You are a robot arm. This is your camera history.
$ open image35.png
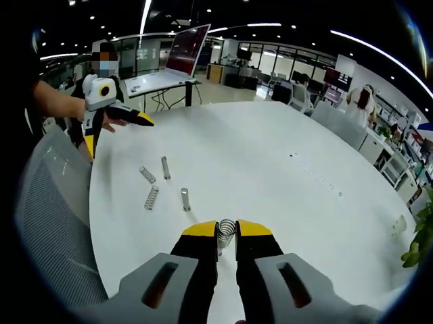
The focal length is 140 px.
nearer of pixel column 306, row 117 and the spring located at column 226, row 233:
The spring located at column 226, row 233
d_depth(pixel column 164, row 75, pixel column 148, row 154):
182 millimeters
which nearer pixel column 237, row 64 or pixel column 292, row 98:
Pixel column 292, row 98
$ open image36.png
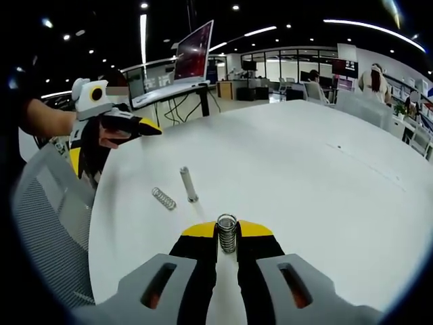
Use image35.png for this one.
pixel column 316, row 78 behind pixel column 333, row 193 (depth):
3737 millimeters
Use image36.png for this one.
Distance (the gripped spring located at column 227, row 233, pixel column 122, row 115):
267 millimeters
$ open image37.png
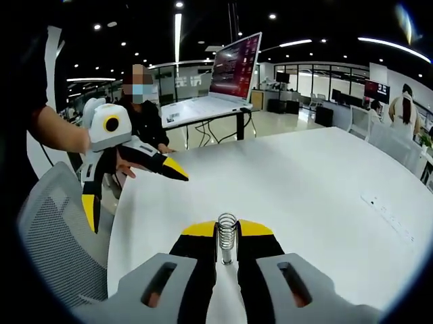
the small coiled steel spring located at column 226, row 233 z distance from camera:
113 millimeters
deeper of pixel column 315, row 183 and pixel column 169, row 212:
Pixel column 315, row 183
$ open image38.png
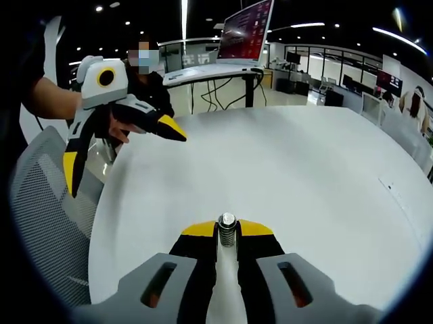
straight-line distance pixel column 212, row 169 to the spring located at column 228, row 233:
136 millimeters
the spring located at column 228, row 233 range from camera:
113 millimeters
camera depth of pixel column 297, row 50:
4057 millimeters
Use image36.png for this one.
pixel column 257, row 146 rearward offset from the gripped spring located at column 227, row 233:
224 millimeters
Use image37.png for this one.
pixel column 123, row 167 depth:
217 millimeters
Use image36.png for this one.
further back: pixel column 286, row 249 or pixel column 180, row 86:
Pixel column 180, row 86
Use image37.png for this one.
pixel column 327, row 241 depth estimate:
167 millimeters
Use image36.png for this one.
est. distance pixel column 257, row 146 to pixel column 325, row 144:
195 millimeters
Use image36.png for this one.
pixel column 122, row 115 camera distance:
216 millimeters
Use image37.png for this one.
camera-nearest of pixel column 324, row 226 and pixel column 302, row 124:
Pixel column 324, row 226
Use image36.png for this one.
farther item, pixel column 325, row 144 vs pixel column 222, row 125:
Pixel column 222, row 125
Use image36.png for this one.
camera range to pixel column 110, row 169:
307 millimeters
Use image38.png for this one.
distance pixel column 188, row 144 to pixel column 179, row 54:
5899 millimeters
